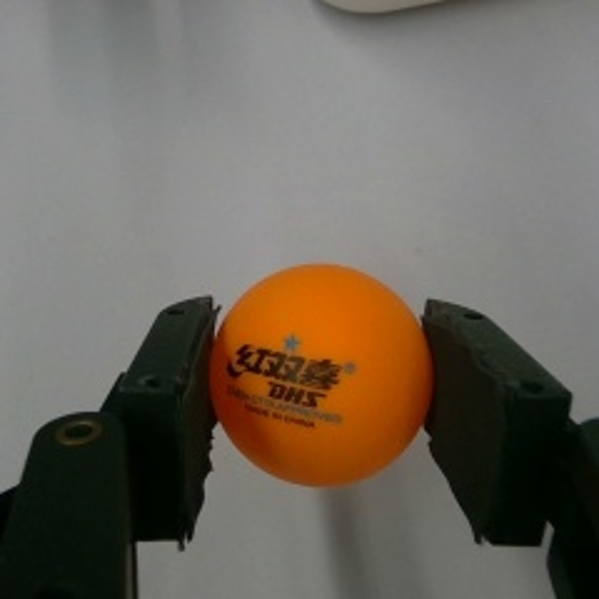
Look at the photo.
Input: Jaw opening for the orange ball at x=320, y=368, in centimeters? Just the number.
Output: 3.2
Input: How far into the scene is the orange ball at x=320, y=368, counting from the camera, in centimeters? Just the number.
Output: 6.9
